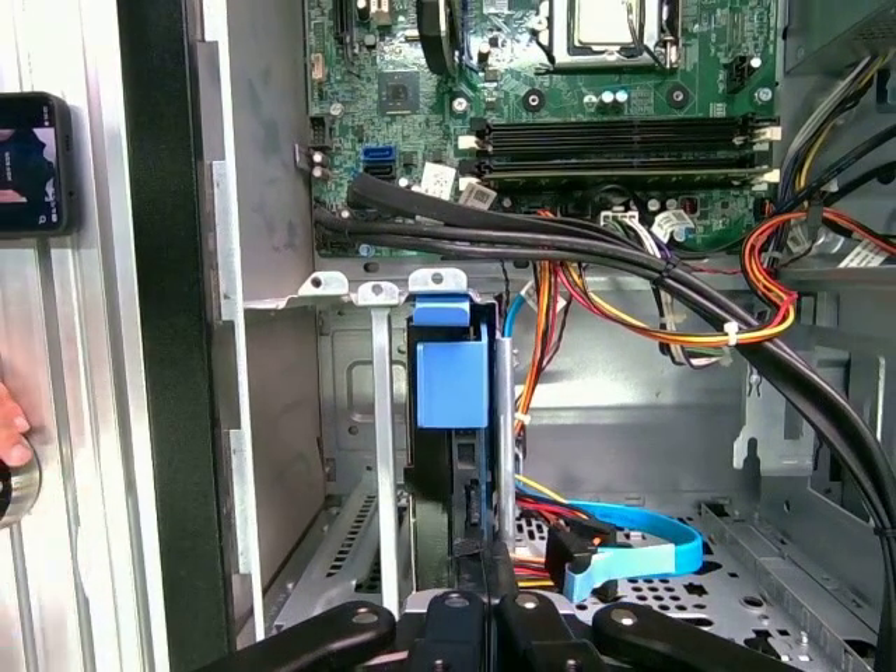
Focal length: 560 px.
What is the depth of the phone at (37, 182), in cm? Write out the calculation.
True size ≈ 7.9 cm
Edge pixels: (37, 93), (37, 235)
Size in pixels = 235 − 93 = 142 px
Depth = focal length × true size / size in pixels = 560 × 7.9 / 142 = 31.2 cm
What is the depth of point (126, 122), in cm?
14.6
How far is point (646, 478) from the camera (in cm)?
32.3
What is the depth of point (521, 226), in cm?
23.0
